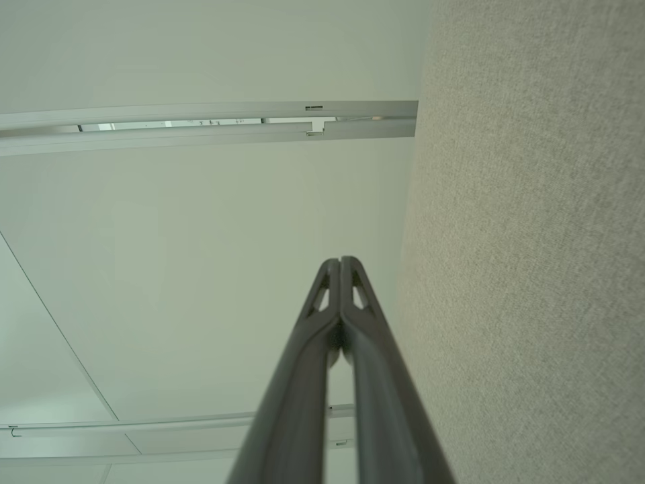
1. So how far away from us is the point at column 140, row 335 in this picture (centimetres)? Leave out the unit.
85.2
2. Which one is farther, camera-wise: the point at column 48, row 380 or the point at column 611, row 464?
point at column 48, row 380
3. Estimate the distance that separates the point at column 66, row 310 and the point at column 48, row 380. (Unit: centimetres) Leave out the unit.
28.7
